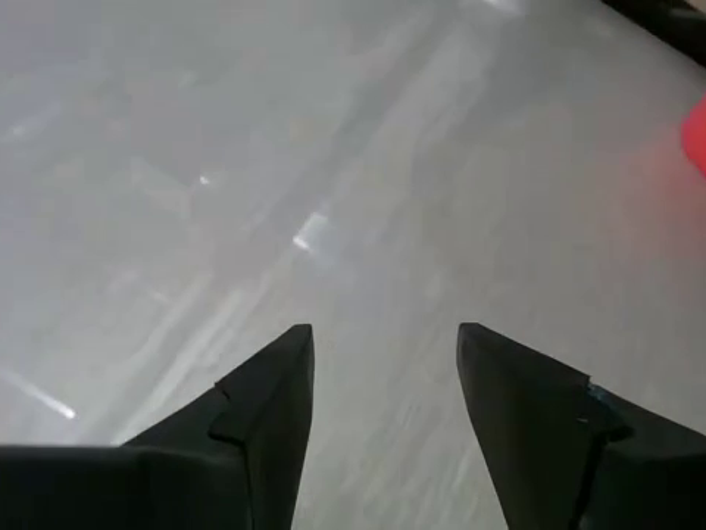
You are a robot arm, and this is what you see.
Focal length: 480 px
**Question:** Compute the depth of the point at (93, 209) in camera coordinates. Roughly is fine.
**Answer:** I'd estimate 25 cm.

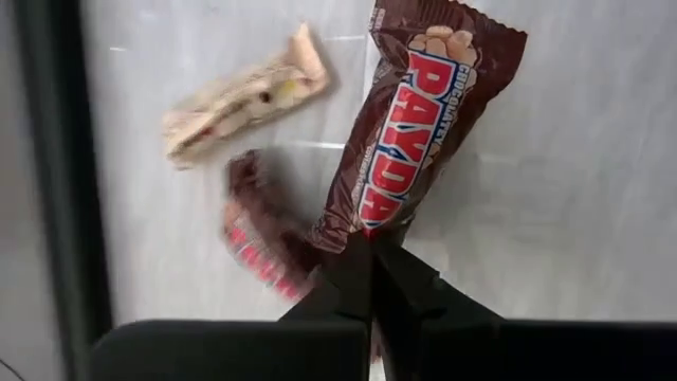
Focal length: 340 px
**Question:** Compute the depth of the point at (532, 17) in camera coordinates. Roughly is fine.
**Answer:** I'd estimate 11 cm.

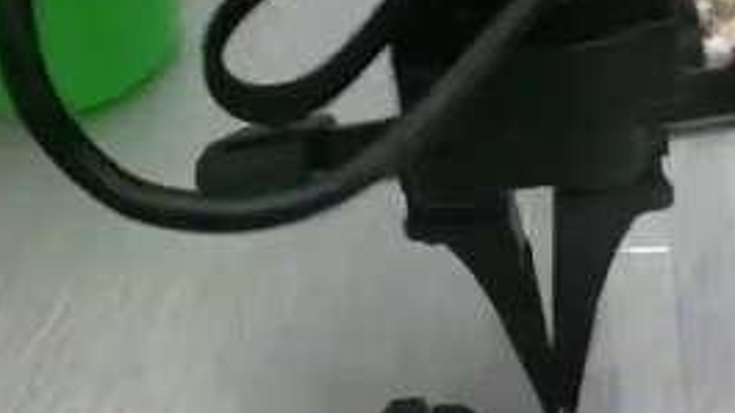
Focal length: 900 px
**Question:** Compute the depth of the point at (508, 289) in camera coordinates. Roughly is fine.
**Answer:** I'd estimate 25 cm.

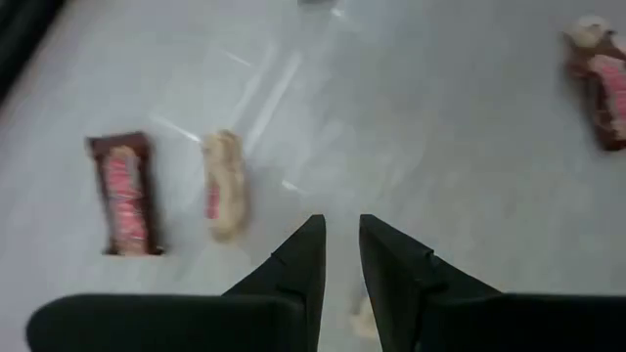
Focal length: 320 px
**Question:** Compute the depth of the point at (187, 265) in camera coordinates. Roughly is fine.
**Answer:** I'd estimate 23 cm.

